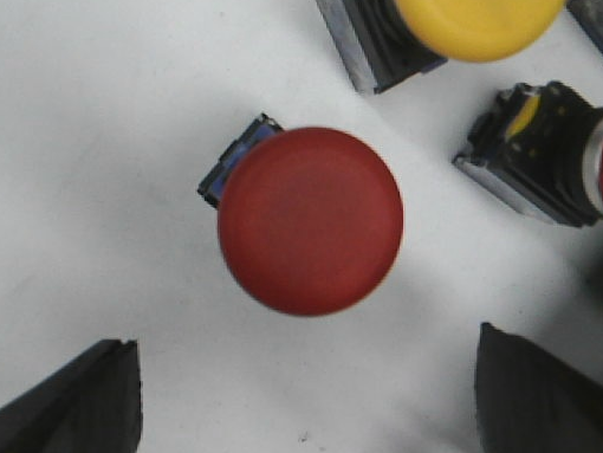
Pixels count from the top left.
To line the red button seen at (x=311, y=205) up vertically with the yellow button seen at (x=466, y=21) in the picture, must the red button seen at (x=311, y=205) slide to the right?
yes
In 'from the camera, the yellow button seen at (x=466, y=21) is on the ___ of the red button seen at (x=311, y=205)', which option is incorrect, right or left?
left
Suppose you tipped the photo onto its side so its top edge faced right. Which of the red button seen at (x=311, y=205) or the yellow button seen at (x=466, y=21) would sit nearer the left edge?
the red button
